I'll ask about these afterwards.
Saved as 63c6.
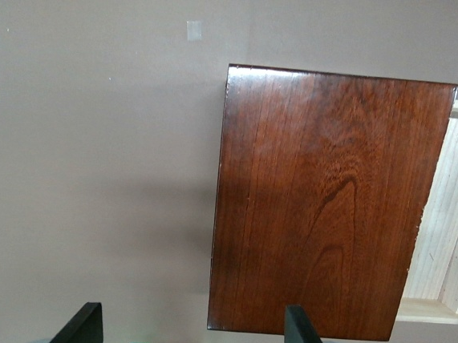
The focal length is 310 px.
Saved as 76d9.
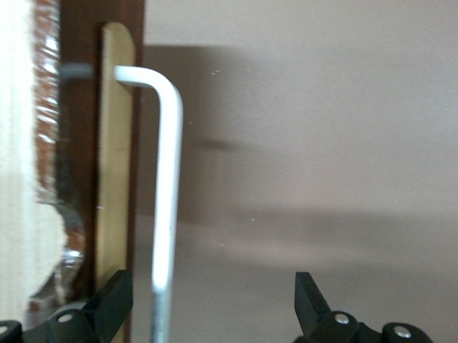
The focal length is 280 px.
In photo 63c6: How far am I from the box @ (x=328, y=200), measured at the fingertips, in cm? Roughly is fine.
27 cm

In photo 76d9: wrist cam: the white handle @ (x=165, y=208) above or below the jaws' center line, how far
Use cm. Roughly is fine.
5 cm up

